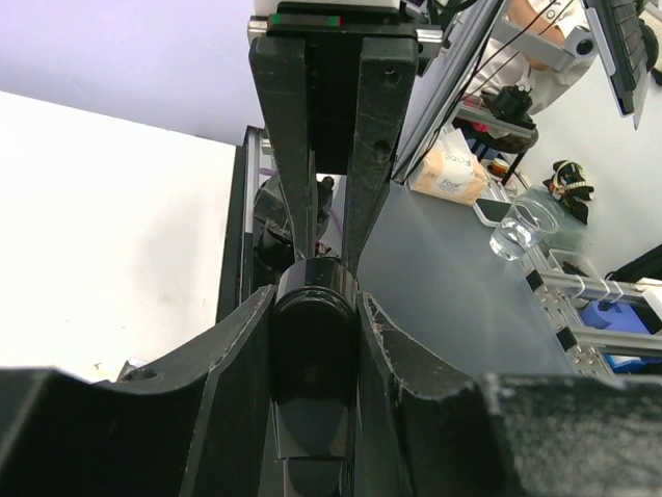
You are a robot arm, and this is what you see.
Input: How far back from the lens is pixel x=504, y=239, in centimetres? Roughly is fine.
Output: 75 centimetres or so.
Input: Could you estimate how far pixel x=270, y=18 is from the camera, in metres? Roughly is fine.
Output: 0.16 metres.
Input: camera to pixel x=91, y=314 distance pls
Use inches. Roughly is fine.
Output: Its depth is about 17 inches.
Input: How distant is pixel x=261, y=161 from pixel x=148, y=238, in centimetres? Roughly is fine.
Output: It's about 26 centimetres.
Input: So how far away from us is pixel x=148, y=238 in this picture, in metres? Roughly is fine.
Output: Around 0.51 metres.
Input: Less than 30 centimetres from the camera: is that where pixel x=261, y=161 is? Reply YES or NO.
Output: NO
